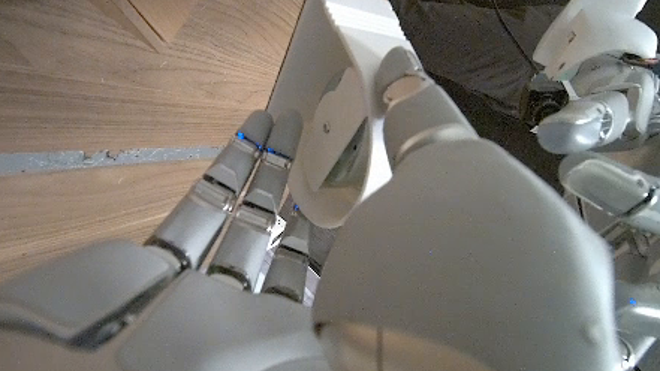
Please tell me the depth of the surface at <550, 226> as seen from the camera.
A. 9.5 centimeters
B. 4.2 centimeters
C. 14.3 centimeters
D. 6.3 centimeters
D
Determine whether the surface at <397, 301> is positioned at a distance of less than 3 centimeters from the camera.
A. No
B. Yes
A
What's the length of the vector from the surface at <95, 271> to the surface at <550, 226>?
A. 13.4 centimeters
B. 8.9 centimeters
B
